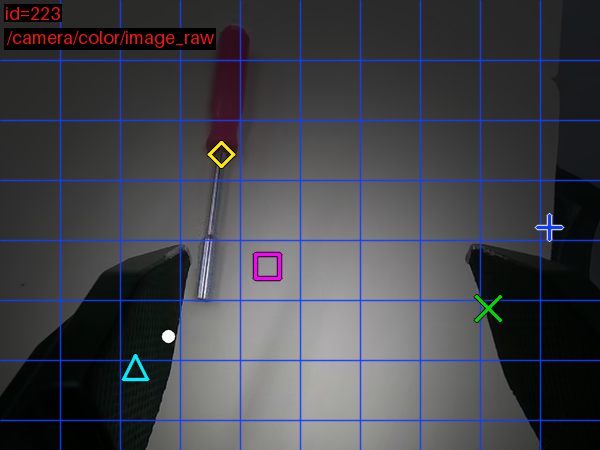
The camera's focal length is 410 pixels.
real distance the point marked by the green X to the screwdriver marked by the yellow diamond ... 7.0 in
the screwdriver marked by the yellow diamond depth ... 9.3 in
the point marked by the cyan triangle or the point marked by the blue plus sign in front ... the point marked by the cyan triangle
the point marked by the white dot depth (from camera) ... 3.4 in
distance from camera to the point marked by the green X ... 3.7 in
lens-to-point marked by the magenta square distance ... 8.8 in
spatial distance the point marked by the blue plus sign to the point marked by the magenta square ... 7.8 in
